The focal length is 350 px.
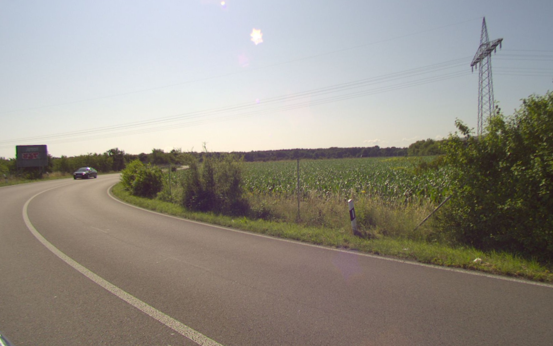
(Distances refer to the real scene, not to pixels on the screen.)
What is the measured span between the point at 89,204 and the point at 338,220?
13725 millimetres

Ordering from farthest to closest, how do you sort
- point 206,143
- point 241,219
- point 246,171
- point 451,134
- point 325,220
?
point 206,143, point 246,171, point 241,219, point 325,220, point 451,134

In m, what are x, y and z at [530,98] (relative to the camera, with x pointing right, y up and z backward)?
(4.92, 1.39, -6.74)

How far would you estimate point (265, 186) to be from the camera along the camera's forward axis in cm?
1646

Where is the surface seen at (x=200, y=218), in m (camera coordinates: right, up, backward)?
(-2.54, -1.48, -11.83)

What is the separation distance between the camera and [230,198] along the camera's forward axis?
13114 millimetres

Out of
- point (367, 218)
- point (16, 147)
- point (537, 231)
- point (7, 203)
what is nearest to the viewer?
point (537, 231)

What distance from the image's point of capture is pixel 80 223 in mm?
11061

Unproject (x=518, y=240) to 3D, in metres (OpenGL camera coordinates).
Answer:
(4.51, -1.22, -6.53)

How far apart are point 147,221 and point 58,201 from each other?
10.3 meters

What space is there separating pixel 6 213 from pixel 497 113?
53.7ft

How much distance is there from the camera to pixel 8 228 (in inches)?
401

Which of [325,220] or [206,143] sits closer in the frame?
[325,220]

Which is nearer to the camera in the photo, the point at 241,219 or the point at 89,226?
the point at 89,226

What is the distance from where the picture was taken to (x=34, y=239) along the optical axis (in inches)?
326

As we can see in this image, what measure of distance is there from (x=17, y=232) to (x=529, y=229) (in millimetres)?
11759

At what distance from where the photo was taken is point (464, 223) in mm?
7547

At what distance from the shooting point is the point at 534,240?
20.1 ft

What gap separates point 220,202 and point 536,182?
33.1 feet

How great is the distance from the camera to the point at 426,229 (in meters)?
7.88

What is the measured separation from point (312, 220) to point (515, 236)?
509 cm

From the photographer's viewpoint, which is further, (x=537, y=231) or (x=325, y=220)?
(x=325, y=220)

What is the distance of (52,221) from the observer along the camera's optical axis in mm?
11513
